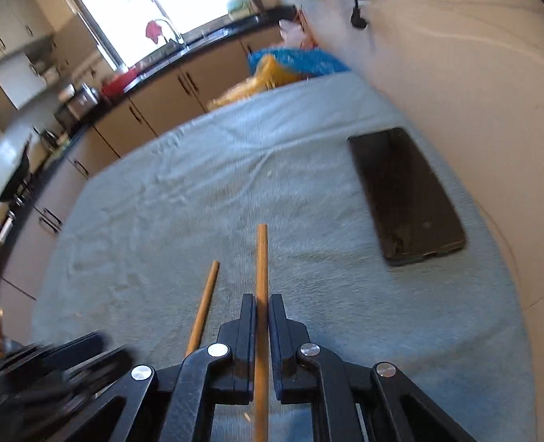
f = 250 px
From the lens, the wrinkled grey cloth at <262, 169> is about 29.6 cm away.
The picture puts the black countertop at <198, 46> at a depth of 108.8 cm.
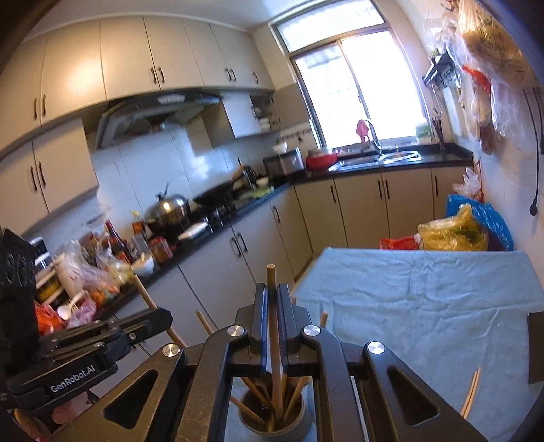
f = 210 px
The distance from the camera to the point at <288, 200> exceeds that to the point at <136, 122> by 68.2 cm.
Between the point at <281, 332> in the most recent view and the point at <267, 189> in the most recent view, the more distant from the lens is the point at <267, 189> in the most recent view.
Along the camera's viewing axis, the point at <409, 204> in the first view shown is 19.5 cm out.
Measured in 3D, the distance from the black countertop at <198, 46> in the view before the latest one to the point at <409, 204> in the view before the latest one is 142.3 cm.
